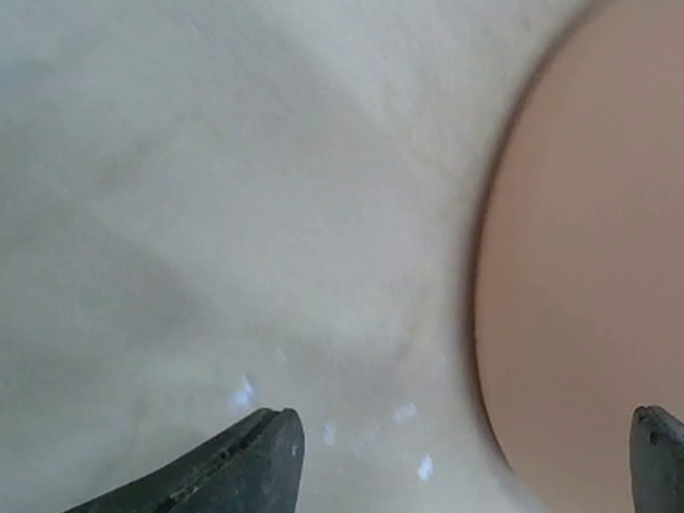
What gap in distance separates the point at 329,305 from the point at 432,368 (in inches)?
1.76

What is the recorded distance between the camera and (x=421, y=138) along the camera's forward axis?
0.206 m

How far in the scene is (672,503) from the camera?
4.13 inches

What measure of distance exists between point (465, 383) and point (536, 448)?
0.029m

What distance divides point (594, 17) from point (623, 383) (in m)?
0.113

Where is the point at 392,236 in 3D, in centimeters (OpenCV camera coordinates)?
(1.4, -0.5, 20.5)

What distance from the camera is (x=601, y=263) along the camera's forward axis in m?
0.186

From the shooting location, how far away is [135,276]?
164 mm

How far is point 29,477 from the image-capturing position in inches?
6.22

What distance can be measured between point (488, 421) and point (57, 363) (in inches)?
5.31

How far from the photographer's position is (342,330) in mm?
199

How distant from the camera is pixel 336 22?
0.183m

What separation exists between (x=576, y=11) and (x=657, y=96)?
0.068 meters

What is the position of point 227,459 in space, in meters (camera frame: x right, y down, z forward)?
(-0.016, 0.029, 0.115)

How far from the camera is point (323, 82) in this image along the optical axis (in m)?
0.184

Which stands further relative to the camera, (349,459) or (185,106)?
(349,459)

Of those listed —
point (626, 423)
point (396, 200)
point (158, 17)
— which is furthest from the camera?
point (396, 200)

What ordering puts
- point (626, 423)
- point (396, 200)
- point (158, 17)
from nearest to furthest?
point (158, 17), point (626, 423), point (396, 200)

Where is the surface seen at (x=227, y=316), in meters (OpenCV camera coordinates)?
(-0.024, 0.013, 0.178)

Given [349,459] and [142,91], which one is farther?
[349,459]

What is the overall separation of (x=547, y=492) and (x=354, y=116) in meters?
0.126

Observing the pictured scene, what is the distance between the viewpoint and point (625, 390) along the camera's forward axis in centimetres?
18.0

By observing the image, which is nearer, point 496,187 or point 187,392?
point 187,392
